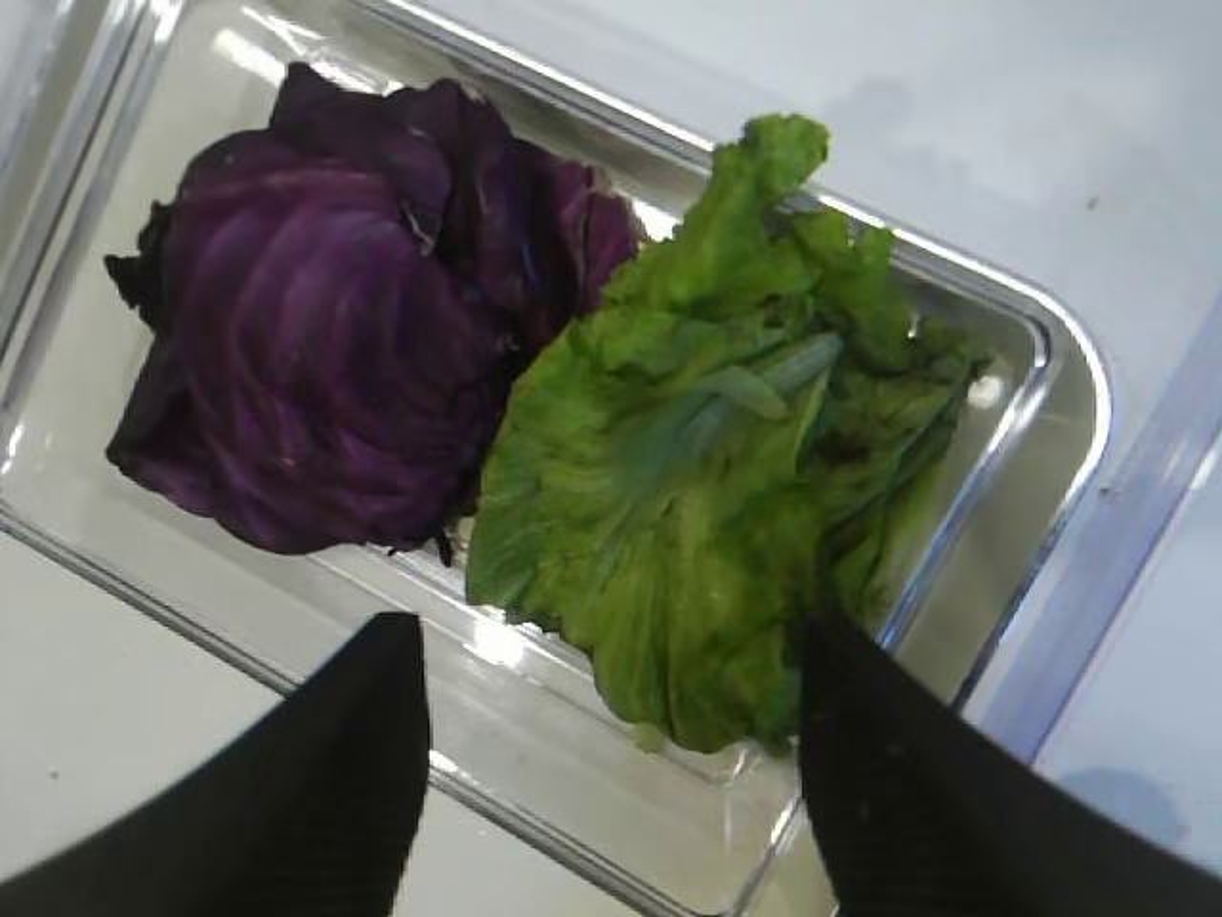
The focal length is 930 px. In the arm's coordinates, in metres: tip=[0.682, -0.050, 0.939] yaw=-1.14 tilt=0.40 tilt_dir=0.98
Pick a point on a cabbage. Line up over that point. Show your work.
Cabbage: at (316, 316)
Spot straight below the gripper: (692, 573)
Gap right in the image ~ -0.077 m
Gap up in the image ~ 0.053 m
Image right, in the arm's axes = (cos(yaw), sin(yaw)) = (cos(-1.14), sin(-1.14)) = (0.418, -0.909)
Image up, in the arm's axes = (-sin(yaw), cos(yaw)) = (0.909, 0.418)
Move = gap right * image right + gap up * image up = -0.077 * (0.418, -0.909) + 0.053 * (0.909, 0.418) = (0.016, 0.092) m
Goal = tip + move = (0.682, -0.050) + (0.016, 0.092) = (0.698, 0.042) m
Distance to move = sqrt(0.016**2 + 0.092**2) = 0.093 m
Lined up before moving (within 0.02 m)? 0.093 >= 0.02, so no
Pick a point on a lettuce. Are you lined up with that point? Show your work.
Lettuce: at (716, 470)
Spot straight below the gripper: (692, 573)
Gap right in the image ~ 0.006 m
Gap up in the image ~ 0.022 m
Image right, in the arm's axes = (cos(yaw), sin(yaw)) = (cos(-1.14), sin(-1.14)) = (0.418, -0.909)
Image up, in the arm's axes = (-sin(yaw), cos(yaw)) = (0.909, 0.418)
Move = gap right * image right + gap up * image up = 0.006 * (0.418, -0.909) + 0.022 * (0.909, 0.418) = (0.023, 0.004) m
Goal = tip + move = (0.682, -0.050) + (0.023, 0.004) = (0.705, -0.046) m
Distance to move = sqrt(0.023**2 + 0.004**2) = 0.023 m
Lined up (within 0.02 m)? 0.023 >= 0.02, so no
